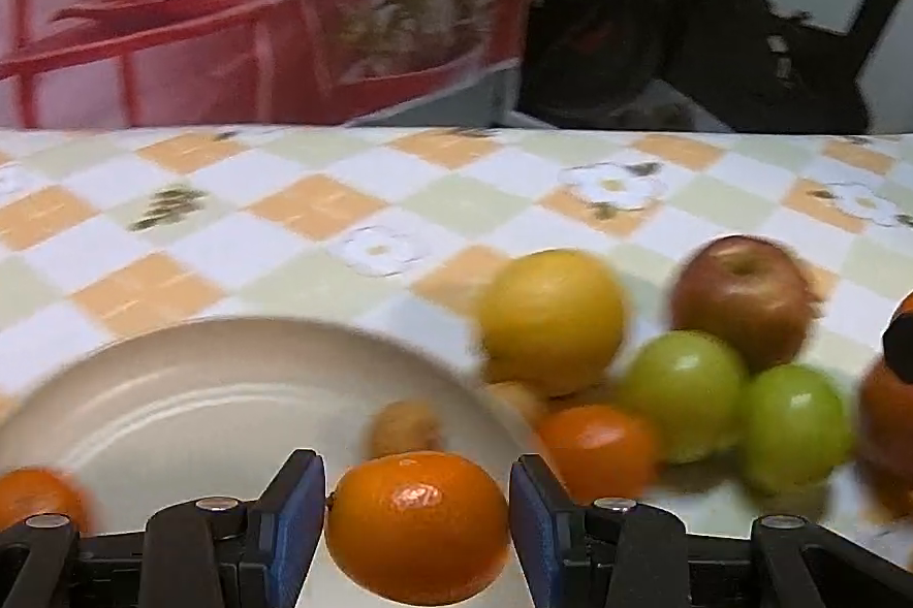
[request] Report the point-to-point distance between the orange seen at 418,524 and the big lemon seen at 551,314.
A. 7.2cm
B. 14.1cm
[reply] B. 14.1cm
[request] Tell me if the big lemon seen at 551,314 would slide into a 2.8cm opening without touching the sides.
A. No
B. Yes
[reply] A. No
[request] which is deeper the orange seen at 418,524 or the cream plate
A. the orange
B. the cream plate
[reply] B. the cream plate
[request] How far away does the big lemon seen at 551,314 sit from the point where this was shot?
A. 27.1cm
B. 40.8cm
C. 61.5cm
[reply] A. 27.1cm
